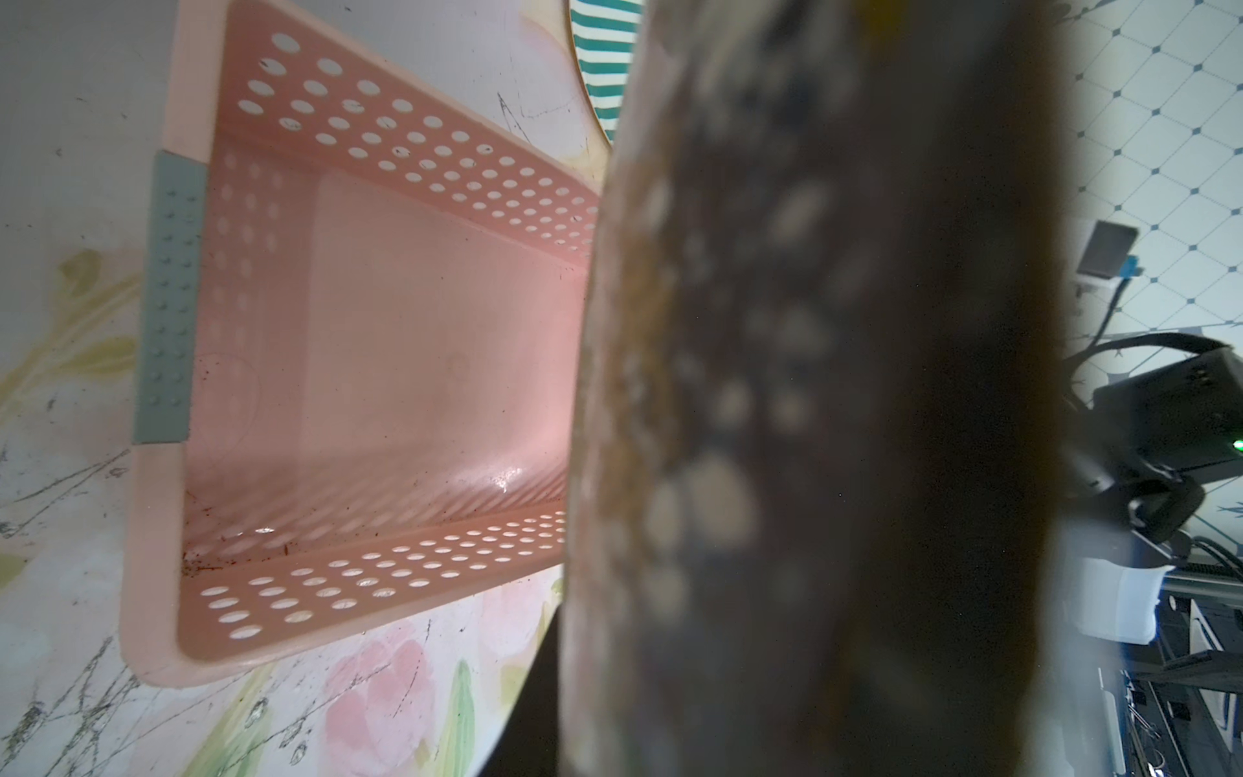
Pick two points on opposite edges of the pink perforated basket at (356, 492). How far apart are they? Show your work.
Physical size ≈ 20.9 cm
Opposite edges: (336, 638), (390, 65)
Size in pixels = √((390 - 336)² + (638 - 65)²) = 576 px
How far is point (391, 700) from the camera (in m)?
0.240
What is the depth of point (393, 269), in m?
0.257
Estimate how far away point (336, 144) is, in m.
0.217
